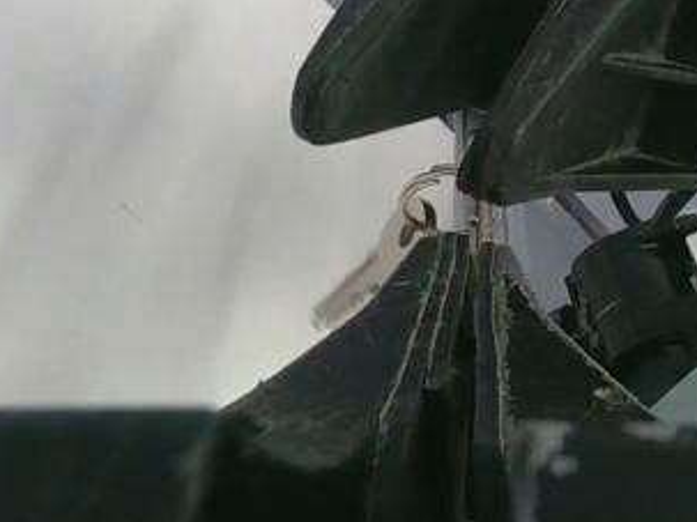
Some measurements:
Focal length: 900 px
Between the surface at (x=254, y=327) and the surface at (x=633, y=421), how far is it? Use m. Just the number.
=> 0.351
Tell me how far into the scene the surface at (x=498, y=352) sits, measured from the camera. Use m. Just the number.
=> 0.095
If you stretched a string from the surface at (x=498, y=352) straight to the surface at (x=37, y=201), how long would it be? Use m. Just the number.
=> 0.297
Work out how far the surface at (x=242, y=288) is from the camera's viewpoint. Use m. Just the number.
=> 0.425
From this vantage point, how far off is the surface at (x=254, y=327)? Use m. Just the number.
=> 0.418
